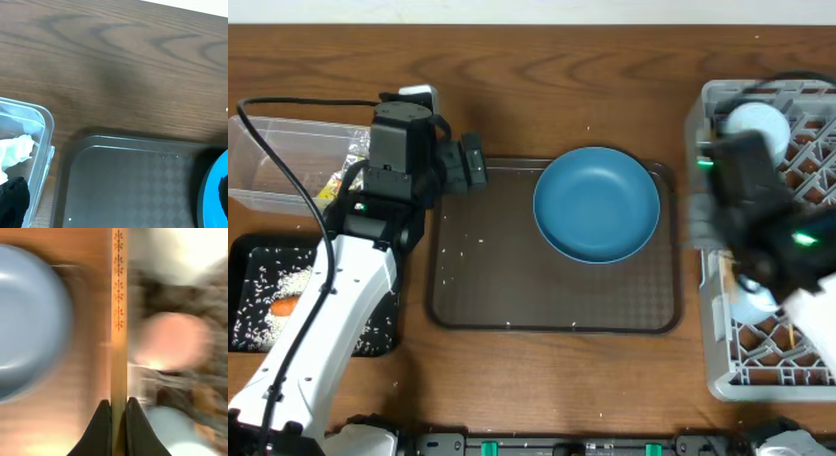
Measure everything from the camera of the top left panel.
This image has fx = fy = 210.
Centering the tool tip on the tub at [45, 121] calls for a sideways translation of 0.07 m to the left.
From the viewpoint of this photo, the serving tray at [128, 171] is 0.28 m away.
